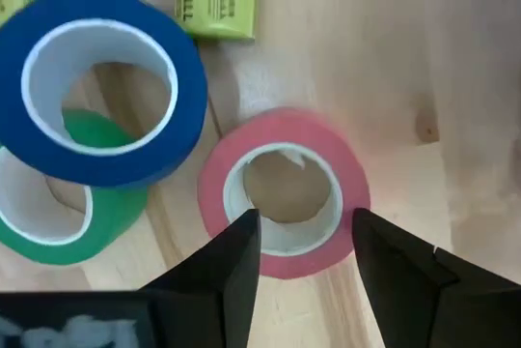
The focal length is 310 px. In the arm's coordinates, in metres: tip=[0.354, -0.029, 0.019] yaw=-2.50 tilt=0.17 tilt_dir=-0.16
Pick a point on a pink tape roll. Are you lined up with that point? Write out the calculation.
Pink tape roll: pixel (284, 197)
Where the gripper would land: (316, 201)
Gap right in the image ~ -0.014 m
Gap up in the image ~ 0.001 m
Image right, in the arm's axes = (cos(yaw), sin(yaw)) = (cos(-2.50), sin(-2.50)) = (-0.801, -0.598)
Image up, in the arm's axes = (-sin(yaw), cos(yaw)) = (0.598, -0.801)
Move = gap right * image right + gap up * image up = -0.014 * (-0.801, -0.598) + 0.001 * (0.598, -0.801) = (0.012, 0.008) m
Goal = tip + move = (0.354, -0.029) + (0.012, 0.008) = (0.366, -0.021) m
Distance to move = sqrt(0.012**2 + 0.008**2) = 0.014 m
Lined up (within 0.02 m)? 0.014 < 0.02, so yes
